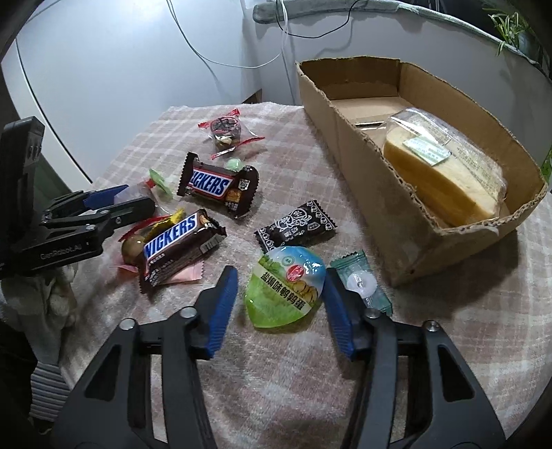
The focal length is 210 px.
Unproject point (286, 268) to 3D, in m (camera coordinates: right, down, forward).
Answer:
(0.005, 0.027, 0.112)

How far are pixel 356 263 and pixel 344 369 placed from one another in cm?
6.5

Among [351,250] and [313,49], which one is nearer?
[351,250]

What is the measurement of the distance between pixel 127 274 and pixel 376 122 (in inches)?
11.47

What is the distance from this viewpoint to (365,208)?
129 millimetres

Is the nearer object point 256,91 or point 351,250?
point 351,250

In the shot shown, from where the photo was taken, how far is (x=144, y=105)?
12.97 inches

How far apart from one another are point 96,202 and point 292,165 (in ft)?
0.672

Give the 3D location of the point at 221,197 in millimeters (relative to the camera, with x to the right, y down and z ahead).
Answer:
(-43, -16, 158)

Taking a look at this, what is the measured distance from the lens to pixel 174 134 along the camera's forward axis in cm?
27.9

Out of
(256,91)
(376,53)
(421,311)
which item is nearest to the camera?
(421,311)

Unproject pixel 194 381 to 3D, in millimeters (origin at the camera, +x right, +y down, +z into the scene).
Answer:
(-24, 48, 45)

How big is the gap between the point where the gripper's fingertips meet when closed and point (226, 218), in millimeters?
65

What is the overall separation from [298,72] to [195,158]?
140mm

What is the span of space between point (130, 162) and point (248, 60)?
1.750 ft

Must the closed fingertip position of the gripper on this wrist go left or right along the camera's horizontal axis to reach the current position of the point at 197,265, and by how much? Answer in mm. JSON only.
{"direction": "left", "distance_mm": 59}

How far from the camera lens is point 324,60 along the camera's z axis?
0.211 meters

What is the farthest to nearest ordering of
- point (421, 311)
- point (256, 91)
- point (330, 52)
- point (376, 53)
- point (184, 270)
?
point (256, 91), point (330, 52), point (376, 53), point (184, 270), point (421, 311)

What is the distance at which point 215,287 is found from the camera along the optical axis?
0.307 feet

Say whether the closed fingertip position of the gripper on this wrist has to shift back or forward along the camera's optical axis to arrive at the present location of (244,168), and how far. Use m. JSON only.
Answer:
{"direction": "forward", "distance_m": 0.030}

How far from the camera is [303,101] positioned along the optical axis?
0.241 m

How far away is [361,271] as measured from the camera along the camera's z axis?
11.9cm

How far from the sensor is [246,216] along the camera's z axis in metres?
0.162

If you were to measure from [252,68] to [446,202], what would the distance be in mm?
711

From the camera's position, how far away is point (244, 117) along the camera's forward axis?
0.260m

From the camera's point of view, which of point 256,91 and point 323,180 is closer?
point 323,180

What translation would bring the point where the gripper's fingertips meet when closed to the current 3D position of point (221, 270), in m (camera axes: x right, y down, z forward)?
(-0.040, -0.001, 0.009)
